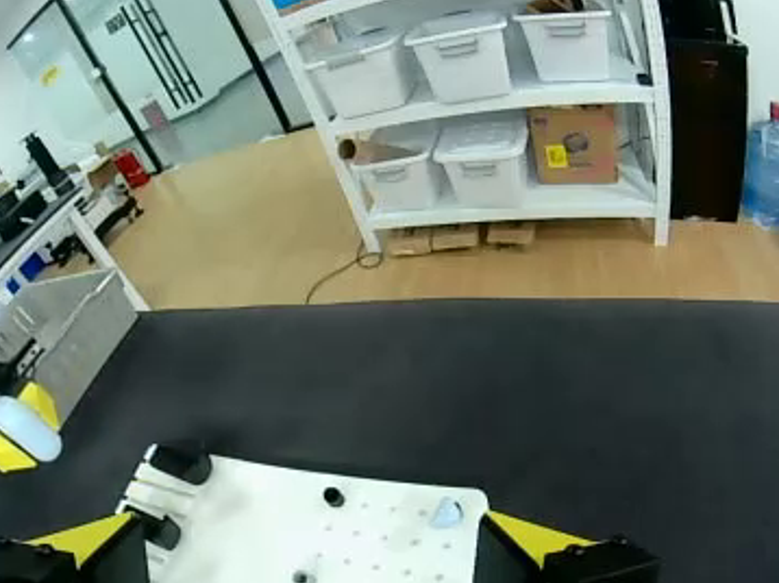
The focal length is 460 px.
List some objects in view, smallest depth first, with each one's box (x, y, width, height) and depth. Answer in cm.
1. white plastic storage bin: [514, 7, 97, 76], 97.3 cm
2. white plastic storage bin: [405, 11, 106, 91], 106.7 cm
3. white metal shelf: [329, 57, 326, 78], 110.3 cm
4. white plastic storage bin: [307, 28, 106, 89], 123.5 cm
5. white metal shelf: [368, 157, 289, 74], 126.7 cm
6. brown cardboard box: [529, 107, 89, 78], 129.0 cm
7. white plastic storage bin: [435, 113, 94, 96], 133.9 cm
8. brown cardboard box: [487, 222, 48, 24], 156.0 cm
9. white plastic storage bin: [353, 122, 95, 89], 157.9 cm
10. brown cardboard box: [431, 224, 50, 28], 163.8 cm
11. brown cardboard box: [387, 228, 46, 29], 174.3 cm

